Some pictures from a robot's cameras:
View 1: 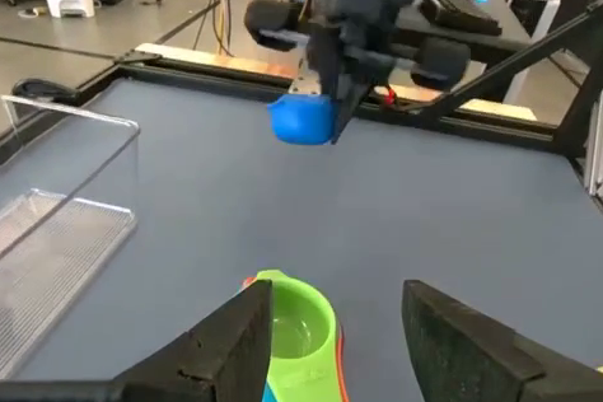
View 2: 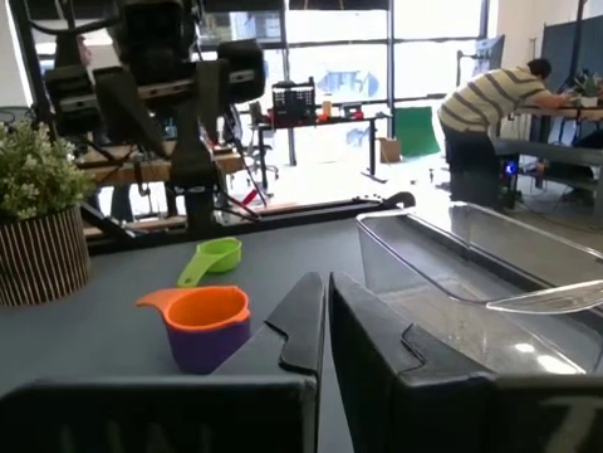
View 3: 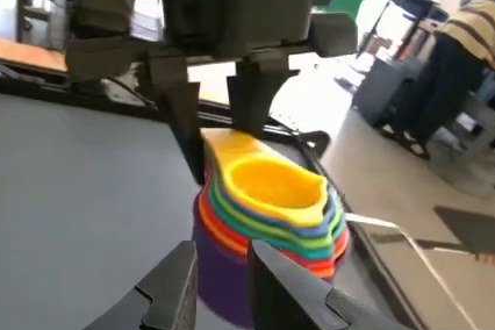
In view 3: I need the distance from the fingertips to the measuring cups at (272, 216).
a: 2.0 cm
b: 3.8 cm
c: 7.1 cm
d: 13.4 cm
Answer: c
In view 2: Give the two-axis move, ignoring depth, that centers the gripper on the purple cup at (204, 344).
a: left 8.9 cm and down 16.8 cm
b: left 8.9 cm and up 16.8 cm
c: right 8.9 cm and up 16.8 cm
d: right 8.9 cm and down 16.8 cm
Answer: a
